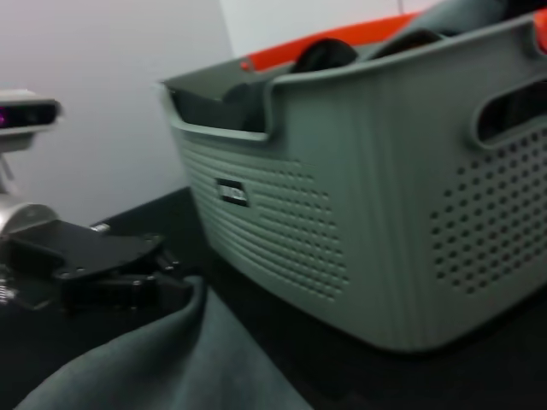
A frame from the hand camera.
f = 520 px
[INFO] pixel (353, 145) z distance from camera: 0.28 metres
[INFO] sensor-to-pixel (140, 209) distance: 0.82 metres
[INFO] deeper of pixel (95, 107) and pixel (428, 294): pixel (95, 107)
